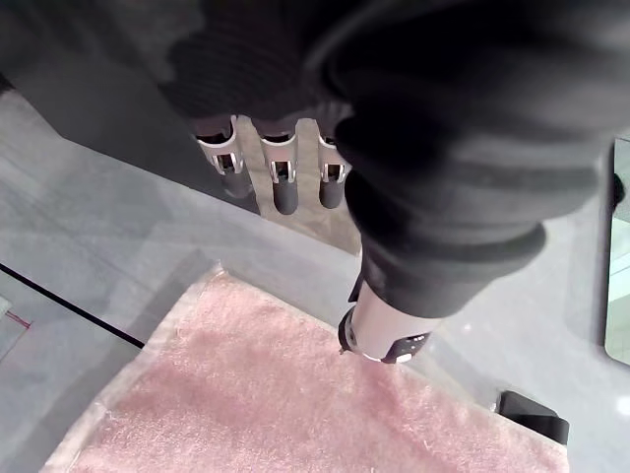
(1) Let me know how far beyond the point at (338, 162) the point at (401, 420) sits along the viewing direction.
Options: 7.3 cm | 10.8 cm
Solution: 10.8 cm
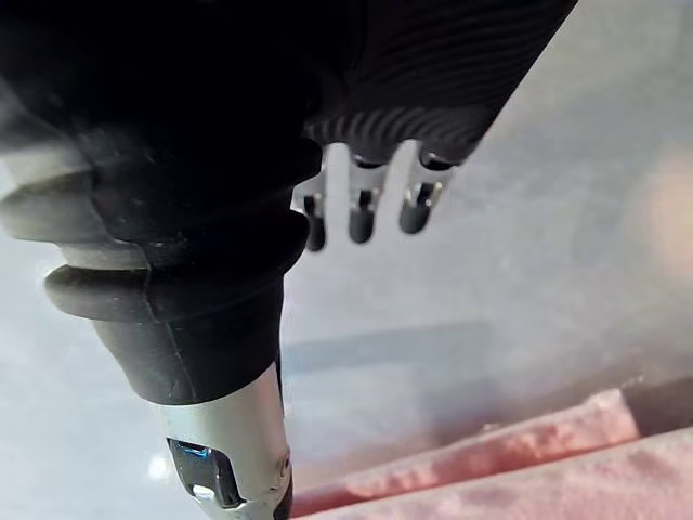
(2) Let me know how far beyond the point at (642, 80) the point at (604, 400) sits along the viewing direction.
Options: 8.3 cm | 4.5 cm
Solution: 4.5 cm
